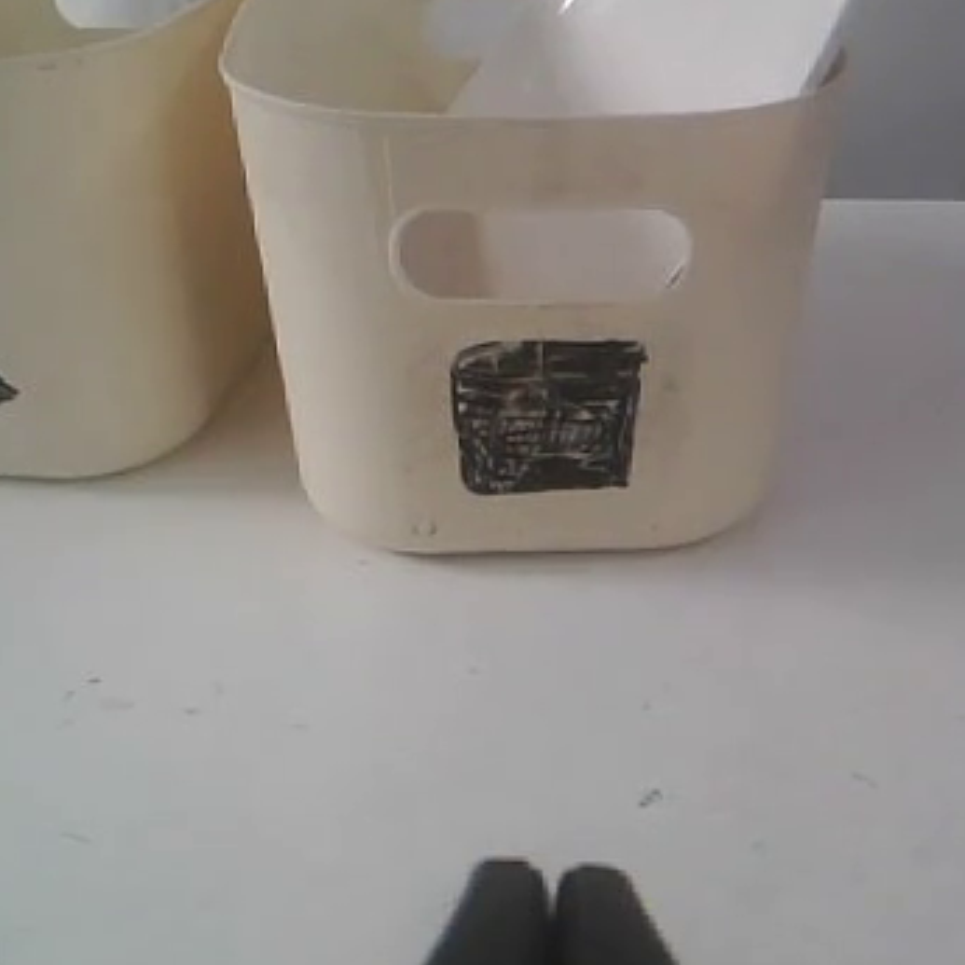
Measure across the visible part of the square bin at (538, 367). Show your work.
Physical size ≈ 15.3 cm
Opposite edges: (264, 262), (806, 262)
Size in the image = 806 - 264 = 542 px
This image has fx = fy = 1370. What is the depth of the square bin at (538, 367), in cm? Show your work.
Depth = focal length × physical size / size in the image = 1370 × 15.3 / 542 = 38.7 cm
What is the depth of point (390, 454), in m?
0.416
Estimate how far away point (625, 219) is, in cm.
38.7
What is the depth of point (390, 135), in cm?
35.3
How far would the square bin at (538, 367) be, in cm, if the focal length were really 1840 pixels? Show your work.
Depth = focal length × physical size / size in the image = 1840 × 15.3 / 542 = 51.9 cm
